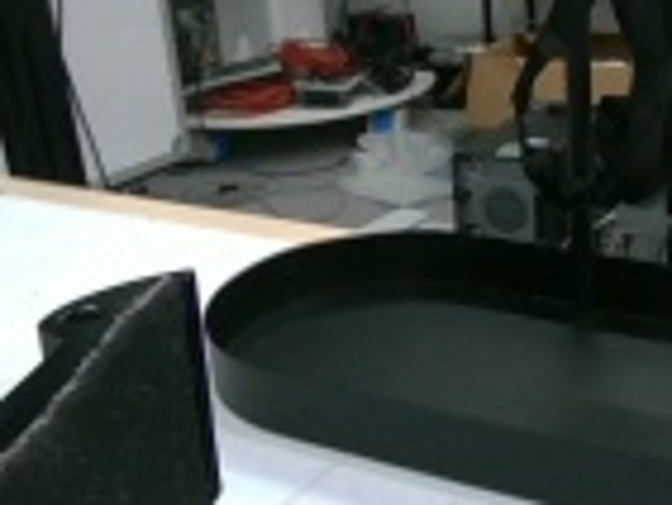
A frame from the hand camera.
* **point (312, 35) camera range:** 338.1 centimetres.
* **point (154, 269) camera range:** 61.8 centimetres.
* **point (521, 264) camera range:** 50.9 centimetres.
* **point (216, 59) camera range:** 336.9 centimetres.
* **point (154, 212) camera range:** 72.7 centimetres.
